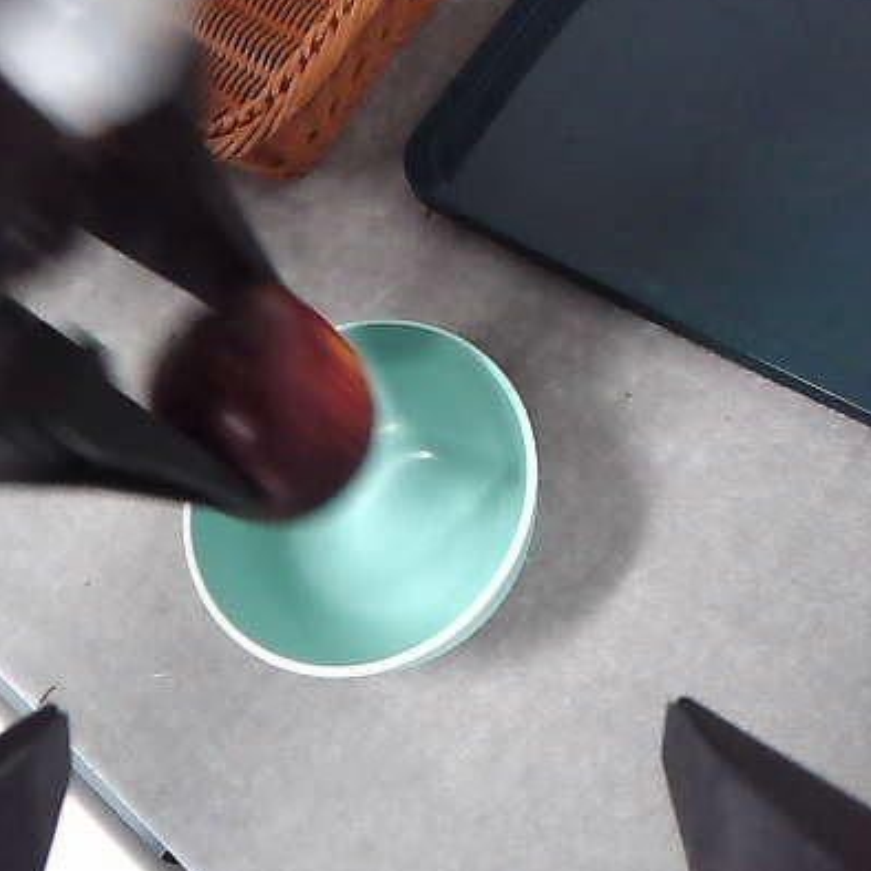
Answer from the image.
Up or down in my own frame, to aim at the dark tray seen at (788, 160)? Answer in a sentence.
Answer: That's a move up.
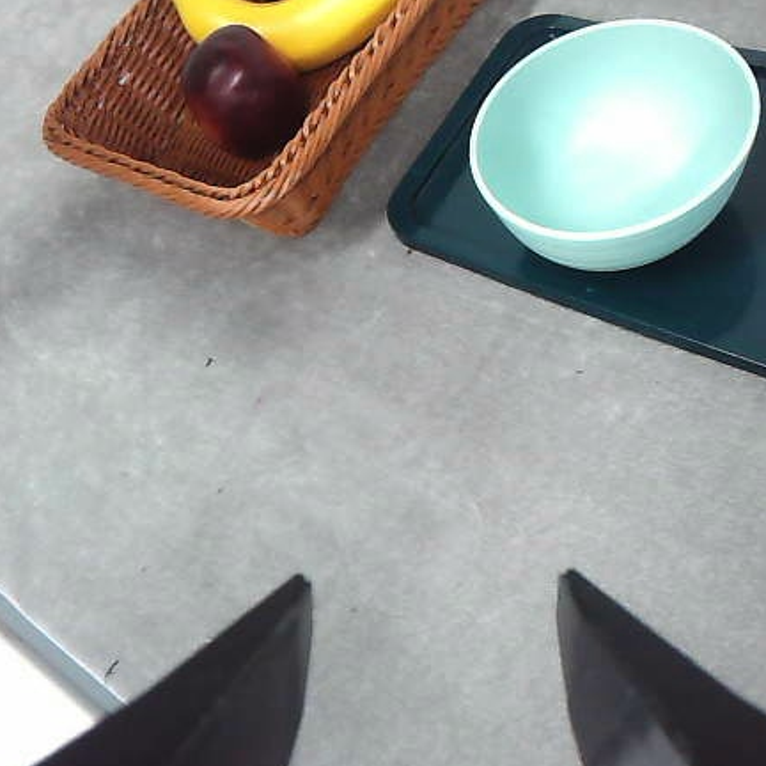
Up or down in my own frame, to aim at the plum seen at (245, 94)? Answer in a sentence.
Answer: That's a move up.
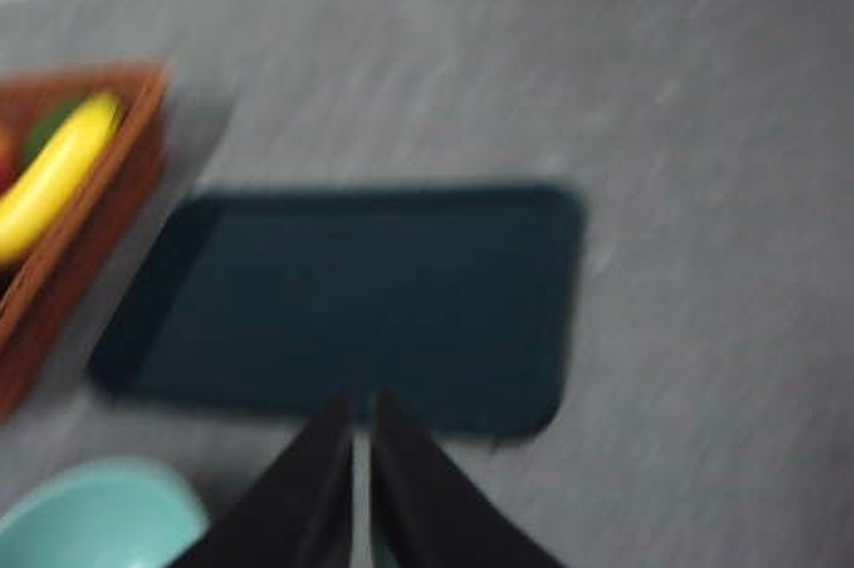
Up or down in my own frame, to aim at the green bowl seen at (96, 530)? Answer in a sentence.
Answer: That's a move down.
